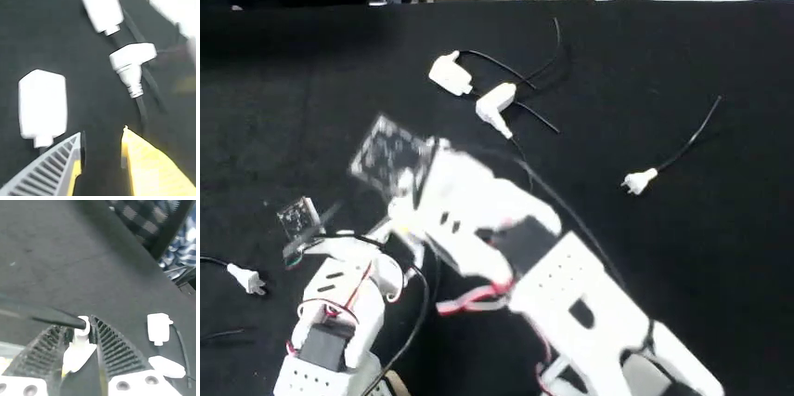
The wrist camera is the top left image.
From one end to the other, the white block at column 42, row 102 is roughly 0.057 m.
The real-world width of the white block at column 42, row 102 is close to 0.036 m.
